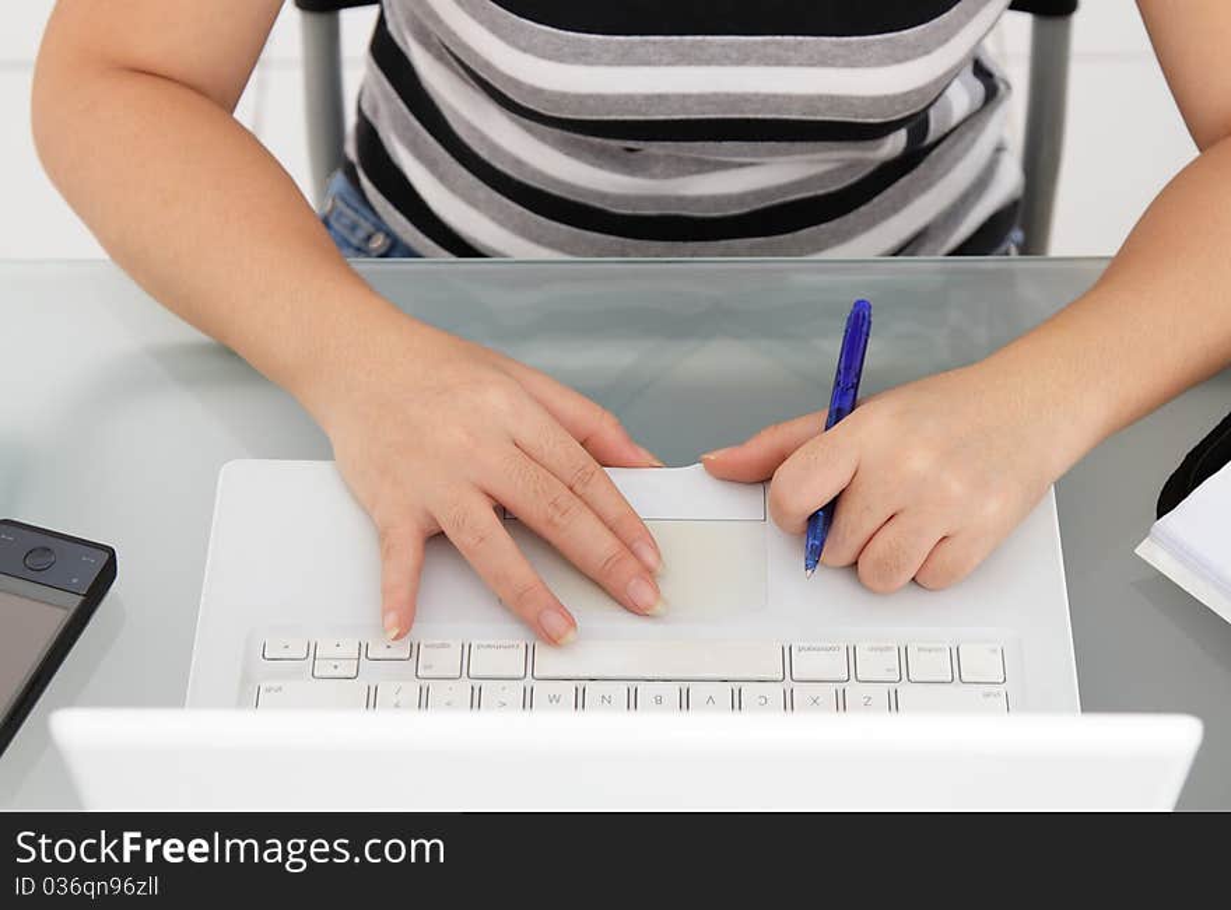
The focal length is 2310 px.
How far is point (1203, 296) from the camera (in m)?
0.88
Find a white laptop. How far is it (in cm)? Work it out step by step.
Position in the image: (624, 679)
Edges: (70, 713), (1195, 721)
Span in the image = √((1195 - 70)² + (721 - 713)²) = 1125 px
True span ≈ 37.4 cm
Depth = focal length · true span / span in the image = 2310 · 37.4 / 1125 = 76.8 cm
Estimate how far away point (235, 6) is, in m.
0.95
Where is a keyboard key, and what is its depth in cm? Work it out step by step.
Position in the image: (660, 661)
Edges: (535, 661), (781, 661)
Span in the image = 781 - 535 = 246 px
True span ≈ 8.2 cm
Depth = focal length · true span / span in the image = 2310 · 8.2 / 246 = 77.0 cm
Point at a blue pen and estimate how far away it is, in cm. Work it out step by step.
Position in the image: (837, 415)
Edges: (809, 577), (862, 300)
Span in the image = √((862 - 809)² + (577 - 300)²) = 282 px
True span ≈ 10.2 cm
Depth = focal length · true span / span in the image = 2310 · 10.2 / 282 = 83.6 cm
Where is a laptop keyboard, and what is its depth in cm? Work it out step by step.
Position in the image: (630, 676)
Edges: (255, 676), (1005, 676)
Span in the image = 1005 - 255 = 750 px
True span ≈ 25.0 cm
Depth = focal length · true span / span in the image = 2310 · 25.0 / 750 = 77.0 cm
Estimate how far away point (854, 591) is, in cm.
79.7
